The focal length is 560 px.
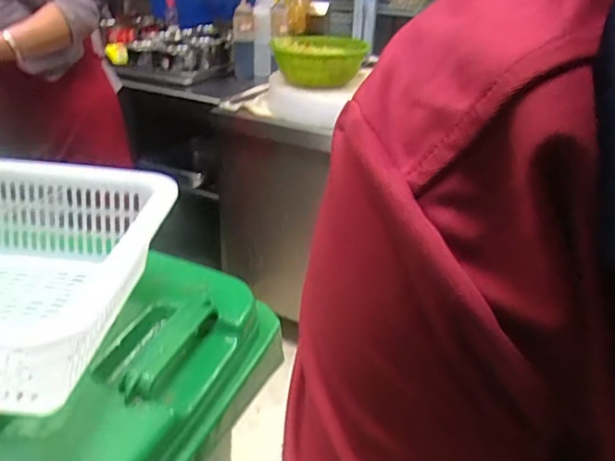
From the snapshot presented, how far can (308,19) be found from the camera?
217.7 centimetres

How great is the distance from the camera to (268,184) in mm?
1631

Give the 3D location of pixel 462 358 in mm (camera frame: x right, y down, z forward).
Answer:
(48, 39, 172)

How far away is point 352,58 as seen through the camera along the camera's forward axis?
1501mm

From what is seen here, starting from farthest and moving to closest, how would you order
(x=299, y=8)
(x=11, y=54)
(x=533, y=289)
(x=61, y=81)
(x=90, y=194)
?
(x=299, y=8)
(x=61, y=81)
(x=11, y=54)
(x=90, y=194)
(x=533, y=289)

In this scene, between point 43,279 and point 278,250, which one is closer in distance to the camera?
point 43,279

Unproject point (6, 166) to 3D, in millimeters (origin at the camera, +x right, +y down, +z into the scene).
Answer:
(-300, -64, 558)

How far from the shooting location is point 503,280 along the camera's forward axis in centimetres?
16.0

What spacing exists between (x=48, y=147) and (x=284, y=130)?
23.77 inches

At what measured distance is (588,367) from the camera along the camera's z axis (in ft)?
0.511

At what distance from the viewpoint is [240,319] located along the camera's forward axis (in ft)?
1.811

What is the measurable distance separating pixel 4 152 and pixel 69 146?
19.9cm

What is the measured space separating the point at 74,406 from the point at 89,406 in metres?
0.011

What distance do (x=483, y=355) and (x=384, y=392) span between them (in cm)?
3.6

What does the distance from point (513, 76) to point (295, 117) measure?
144.3 cm

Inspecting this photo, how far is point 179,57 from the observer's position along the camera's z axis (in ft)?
5.703

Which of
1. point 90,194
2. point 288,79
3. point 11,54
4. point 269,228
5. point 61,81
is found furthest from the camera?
point 269,228

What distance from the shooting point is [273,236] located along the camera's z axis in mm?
1751

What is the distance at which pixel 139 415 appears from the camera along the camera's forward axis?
43.5 cm

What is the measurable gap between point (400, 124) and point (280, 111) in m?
1.440

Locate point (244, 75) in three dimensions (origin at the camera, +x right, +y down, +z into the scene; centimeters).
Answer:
(-21.3, -53.0, 190.6)

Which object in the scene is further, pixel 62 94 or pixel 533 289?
pixel 62 94

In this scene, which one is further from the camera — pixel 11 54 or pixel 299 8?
pixel 299 8
